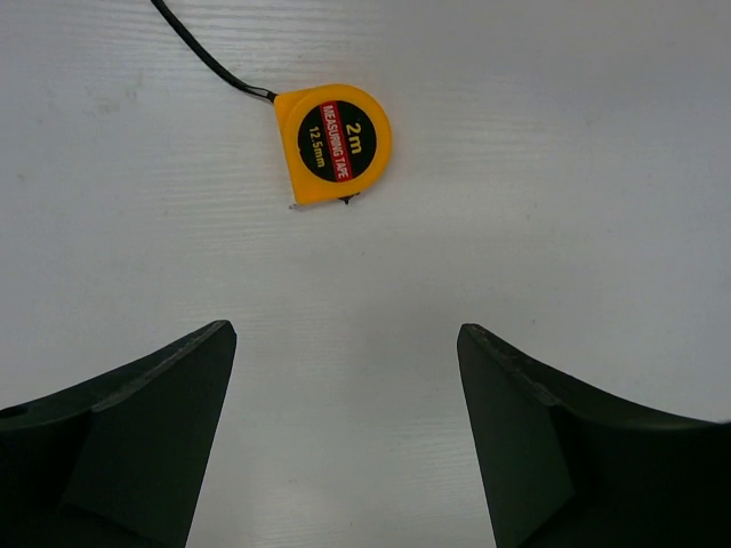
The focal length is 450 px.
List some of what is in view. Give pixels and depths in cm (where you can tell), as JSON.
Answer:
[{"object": "thin black cord", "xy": [206, 57]}, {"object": "yellow-black tape measure", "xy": [334, 143], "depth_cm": 22.5}]

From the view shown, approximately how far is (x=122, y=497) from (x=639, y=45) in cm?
30.3

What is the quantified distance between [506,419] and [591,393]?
0.020 metres

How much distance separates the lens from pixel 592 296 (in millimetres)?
281

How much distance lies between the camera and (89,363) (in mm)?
268

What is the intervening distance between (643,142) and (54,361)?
372 millimetres

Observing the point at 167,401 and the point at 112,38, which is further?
the point at 112,38

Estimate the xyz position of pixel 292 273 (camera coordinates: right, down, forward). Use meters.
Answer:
(-0.040, -0.004, 0.262)

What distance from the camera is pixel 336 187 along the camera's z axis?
23.3 centimetres

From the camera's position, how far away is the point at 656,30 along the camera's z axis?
9.42 inches

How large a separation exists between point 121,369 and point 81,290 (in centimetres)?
18.9

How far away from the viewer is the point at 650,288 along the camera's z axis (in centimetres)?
28.2

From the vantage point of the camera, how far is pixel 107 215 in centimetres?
24.5

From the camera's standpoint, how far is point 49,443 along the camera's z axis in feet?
0.207

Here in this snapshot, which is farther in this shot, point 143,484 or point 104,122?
point 104,122

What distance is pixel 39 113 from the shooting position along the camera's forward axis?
0.747 feet

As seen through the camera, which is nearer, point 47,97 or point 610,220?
point 47,97

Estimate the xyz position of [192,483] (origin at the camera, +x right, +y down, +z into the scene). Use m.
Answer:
(-0.044, 0.053, 0.115)
